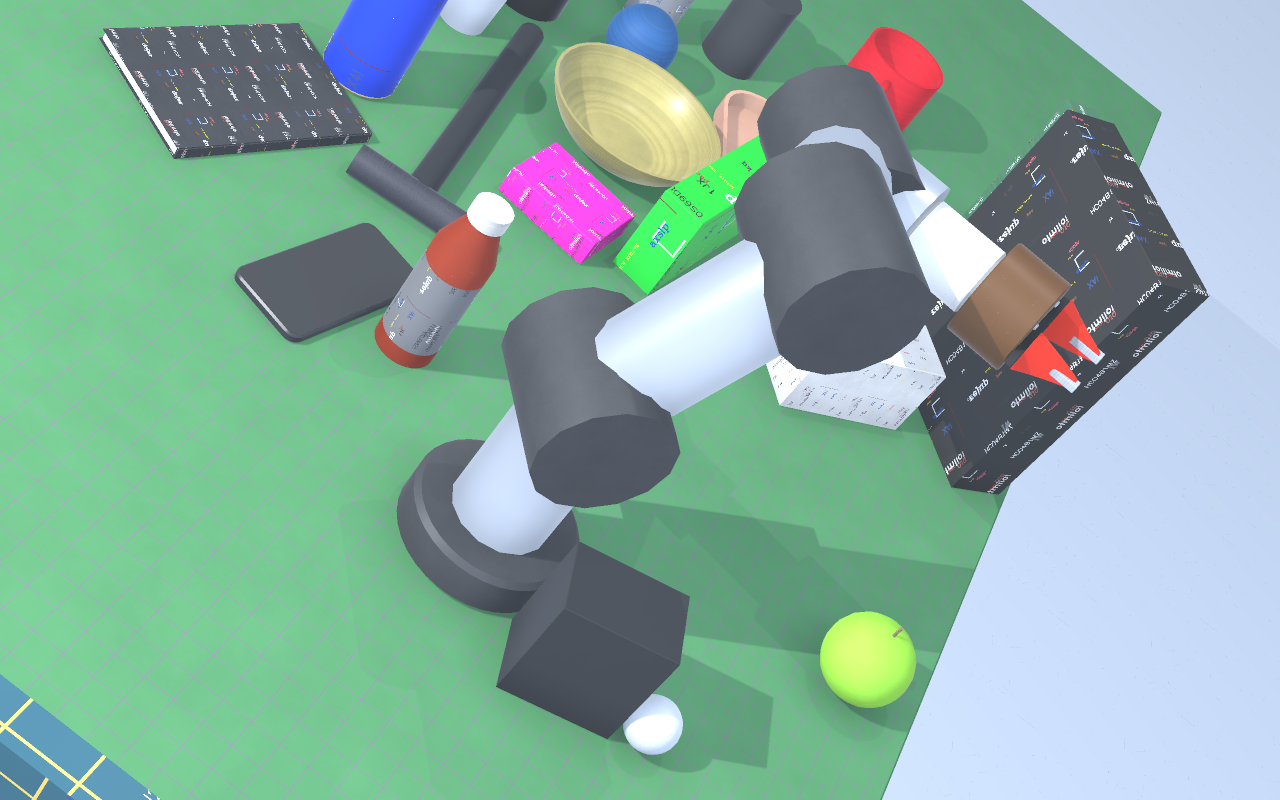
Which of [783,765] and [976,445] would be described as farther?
[976,445]

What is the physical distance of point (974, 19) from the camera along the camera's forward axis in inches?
89.81

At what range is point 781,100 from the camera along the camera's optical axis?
134.4 cm

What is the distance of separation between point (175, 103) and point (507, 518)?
0.435 m

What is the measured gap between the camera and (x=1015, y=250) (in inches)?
51.29

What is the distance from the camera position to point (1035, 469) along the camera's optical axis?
3.285 metres

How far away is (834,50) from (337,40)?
684 mm

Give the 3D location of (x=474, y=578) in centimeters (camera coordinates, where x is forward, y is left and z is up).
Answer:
(124.9, 10.9, -11.8)

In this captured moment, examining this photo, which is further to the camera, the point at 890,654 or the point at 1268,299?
the point at 1268,299

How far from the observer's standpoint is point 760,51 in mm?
1877

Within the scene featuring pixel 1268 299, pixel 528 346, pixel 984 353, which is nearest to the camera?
pixel 528 346

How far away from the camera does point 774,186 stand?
1.144 metres

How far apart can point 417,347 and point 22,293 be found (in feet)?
0.911

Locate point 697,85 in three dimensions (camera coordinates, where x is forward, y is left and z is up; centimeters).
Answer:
(185.1, -5.6, 30.7)

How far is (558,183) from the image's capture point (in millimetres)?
1583

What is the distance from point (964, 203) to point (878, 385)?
0.449 meters

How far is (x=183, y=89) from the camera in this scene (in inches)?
56.60
